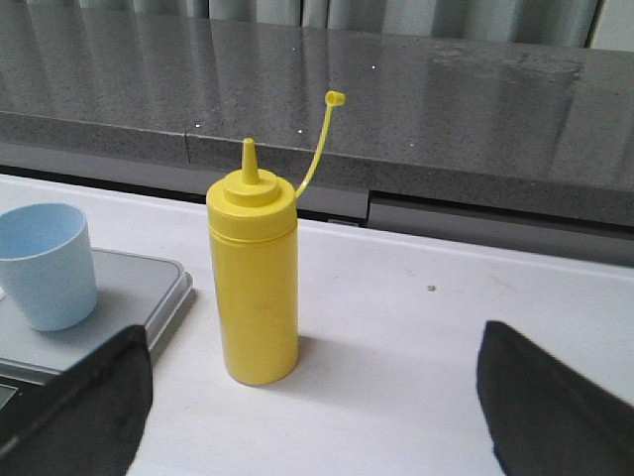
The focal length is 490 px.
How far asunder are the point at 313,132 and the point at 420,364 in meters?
0.309

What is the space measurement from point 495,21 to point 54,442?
1.134 m

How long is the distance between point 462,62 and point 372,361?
2.106ft

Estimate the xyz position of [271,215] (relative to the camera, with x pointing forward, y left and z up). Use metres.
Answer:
(0.304, 0.026, 0.007)

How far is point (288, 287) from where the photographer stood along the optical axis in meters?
0.341

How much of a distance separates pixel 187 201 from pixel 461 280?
1.192 ft

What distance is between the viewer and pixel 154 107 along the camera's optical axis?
0.658m

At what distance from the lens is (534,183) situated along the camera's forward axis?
1.665ft

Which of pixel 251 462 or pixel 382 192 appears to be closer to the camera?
pixel 251 462

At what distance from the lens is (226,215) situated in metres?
0.301

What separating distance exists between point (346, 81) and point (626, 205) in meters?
0.434

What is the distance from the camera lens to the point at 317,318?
0.465 meters

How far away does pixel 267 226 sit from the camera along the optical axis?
0.304 meters

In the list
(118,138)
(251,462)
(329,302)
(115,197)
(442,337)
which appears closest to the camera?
(251,462)

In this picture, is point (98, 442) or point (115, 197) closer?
point (98, 442)

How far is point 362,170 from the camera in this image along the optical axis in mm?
548

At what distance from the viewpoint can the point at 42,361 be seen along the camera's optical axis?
0.372 m

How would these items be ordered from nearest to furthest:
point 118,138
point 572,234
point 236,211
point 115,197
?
point 236,211 → point 572,234 → point 118,138 → point 115,197

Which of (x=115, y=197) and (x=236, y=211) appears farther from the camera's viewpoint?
(x=115, y=197)

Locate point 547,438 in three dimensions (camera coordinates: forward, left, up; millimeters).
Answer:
(86, -41, -37)

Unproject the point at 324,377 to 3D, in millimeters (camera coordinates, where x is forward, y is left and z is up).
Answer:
(406, -9, -125)

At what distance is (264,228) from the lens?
303 millimetres

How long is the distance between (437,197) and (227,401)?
31.0cm
